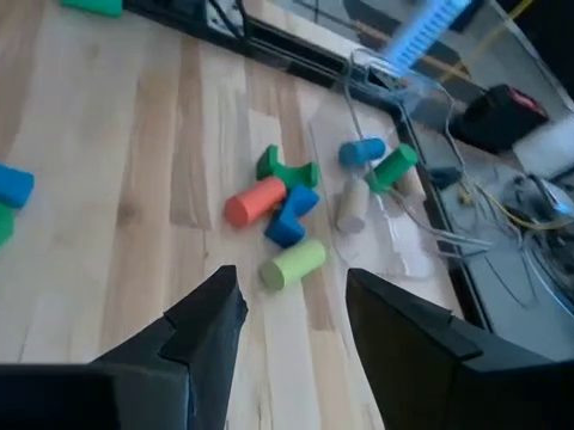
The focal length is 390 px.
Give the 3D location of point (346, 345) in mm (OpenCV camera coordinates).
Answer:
(54, 122, 364)

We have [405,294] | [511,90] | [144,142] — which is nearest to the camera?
[405,294]

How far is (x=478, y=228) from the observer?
240.2 cm

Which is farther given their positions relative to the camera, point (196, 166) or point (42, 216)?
point (196, 166)

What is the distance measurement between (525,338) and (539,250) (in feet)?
2.89

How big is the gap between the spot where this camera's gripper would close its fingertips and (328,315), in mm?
275

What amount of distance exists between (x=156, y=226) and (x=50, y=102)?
150 millimetres

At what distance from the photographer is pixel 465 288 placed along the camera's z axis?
48.8cm

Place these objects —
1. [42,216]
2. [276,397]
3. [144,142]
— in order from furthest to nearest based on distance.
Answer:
1. [144,142]
2. [276,397]
3. [42,216]

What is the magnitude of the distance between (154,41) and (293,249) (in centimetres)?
30.2

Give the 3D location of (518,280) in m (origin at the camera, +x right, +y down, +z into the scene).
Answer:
(1.349, 0.382, 2.343)

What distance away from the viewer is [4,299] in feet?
0.78

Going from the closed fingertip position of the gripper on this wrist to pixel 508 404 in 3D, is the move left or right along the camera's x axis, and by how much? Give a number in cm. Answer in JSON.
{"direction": "right", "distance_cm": 2.3}

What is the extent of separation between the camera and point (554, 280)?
258.4 cm

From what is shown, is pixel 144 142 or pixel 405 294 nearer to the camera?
pixel 405 294

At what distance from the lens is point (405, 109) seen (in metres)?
0.61

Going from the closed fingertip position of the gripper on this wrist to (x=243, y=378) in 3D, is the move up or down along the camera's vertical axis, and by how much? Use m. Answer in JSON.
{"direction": "down", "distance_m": 0.107}

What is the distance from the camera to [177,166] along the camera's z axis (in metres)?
0.37

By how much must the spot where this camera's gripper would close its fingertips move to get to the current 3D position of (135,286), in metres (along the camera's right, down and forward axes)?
(-0.119, 0.036, 0.180)

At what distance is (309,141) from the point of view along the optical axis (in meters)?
0.50

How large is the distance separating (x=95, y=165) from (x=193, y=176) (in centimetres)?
9.0

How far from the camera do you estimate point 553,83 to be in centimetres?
439.2

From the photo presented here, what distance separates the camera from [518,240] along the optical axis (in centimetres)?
260.2

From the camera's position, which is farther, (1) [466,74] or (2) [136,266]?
(1) [466,74]

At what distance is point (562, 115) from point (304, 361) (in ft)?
14.88

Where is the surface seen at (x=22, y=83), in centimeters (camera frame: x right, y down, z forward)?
(-23.6, -11.8, 32.8)

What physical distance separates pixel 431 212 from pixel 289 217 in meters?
0.26
